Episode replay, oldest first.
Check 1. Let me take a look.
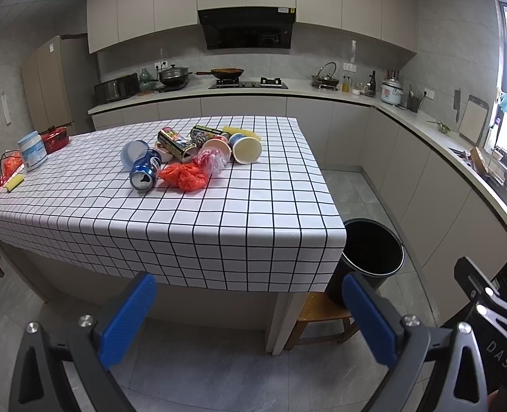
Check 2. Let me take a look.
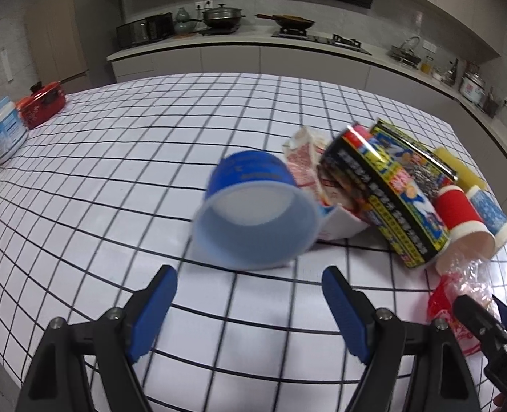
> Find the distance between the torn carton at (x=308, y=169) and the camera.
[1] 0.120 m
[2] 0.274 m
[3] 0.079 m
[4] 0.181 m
[4]
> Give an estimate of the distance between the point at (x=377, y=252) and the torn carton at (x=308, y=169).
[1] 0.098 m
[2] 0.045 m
[1]
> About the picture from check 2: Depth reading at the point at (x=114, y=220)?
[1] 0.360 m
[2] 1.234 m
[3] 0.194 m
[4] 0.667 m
[3]
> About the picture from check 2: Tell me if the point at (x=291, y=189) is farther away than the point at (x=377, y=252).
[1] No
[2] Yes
[1]
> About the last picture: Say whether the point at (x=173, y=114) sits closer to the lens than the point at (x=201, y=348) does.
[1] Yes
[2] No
[2]
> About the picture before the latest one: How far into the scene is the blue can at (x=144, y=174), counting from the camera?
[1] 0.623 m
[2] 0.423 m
[2]
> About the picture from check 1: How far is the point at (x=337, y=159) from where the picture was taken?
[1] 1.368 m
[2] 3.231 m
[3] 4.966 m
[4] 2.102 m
[4]
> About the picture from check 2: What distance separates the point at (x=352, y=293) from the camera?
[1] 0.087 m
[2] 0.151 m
[1]
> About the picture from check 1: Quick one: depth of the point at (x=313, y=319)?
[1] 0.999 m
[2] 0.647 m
[2]
